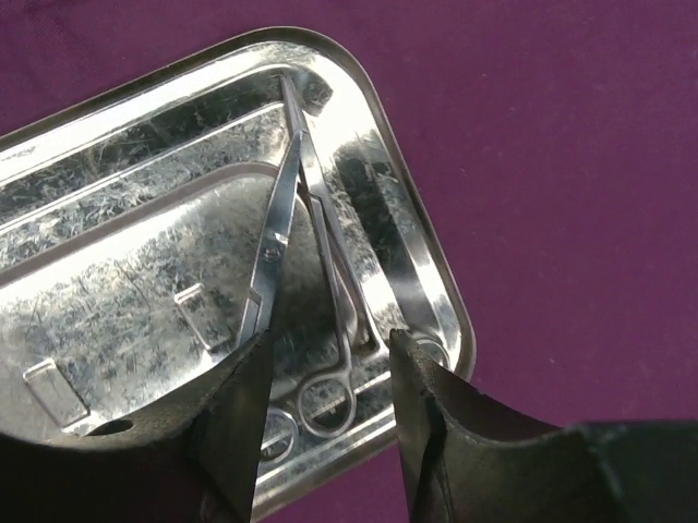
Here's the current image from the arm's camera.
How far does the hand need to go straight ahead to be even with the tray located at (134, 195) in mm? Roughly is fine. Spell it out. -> Thirty-five millimetres.
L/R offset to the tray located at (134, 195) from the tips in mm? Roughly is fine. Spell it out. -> Sixty-eight millimetres to the left.
